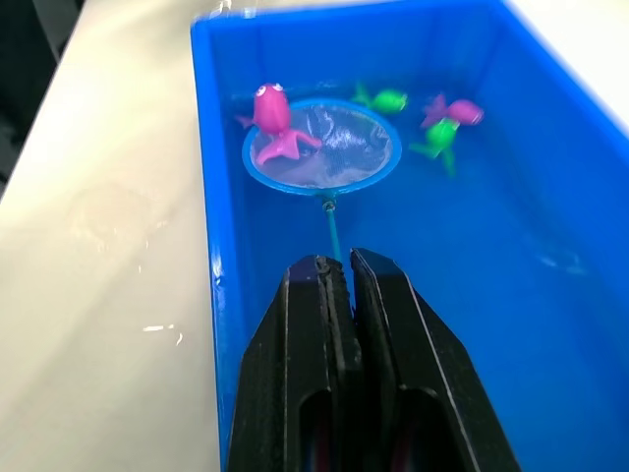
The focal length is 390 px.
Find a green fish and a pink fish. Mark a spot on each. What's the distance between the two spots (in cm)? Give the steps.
Green fish: at (389, 100), depth ≈ 26.1 cm
Pink fish: at (271, 112), depth ≈ 19.4 cm
Gap in the image plane ≈ 7.8 cm
Depth gap = 26.1 - 19.4 = 6.7 cm
Total distance = √(gap in the image plane² + depth gap²) = √(7.8² + 6.7²) = 10.3 cm
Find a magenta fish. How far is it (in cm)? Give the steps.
Pixel: (464, 112)
Edge pixels: (425, 111), (480, 108)
Size in the image = √((480 - 425)² + (111 - 108)²) = 55 px
Physical size ≈ 3.5 cm
Distance = focal length × physical size / size in the image = 390 × 3.5 / 55 = 24.8 cm
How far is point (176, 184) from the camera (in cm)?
26.2
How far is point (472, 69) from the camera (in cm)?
26.3
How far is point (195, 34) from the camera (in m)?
0.227
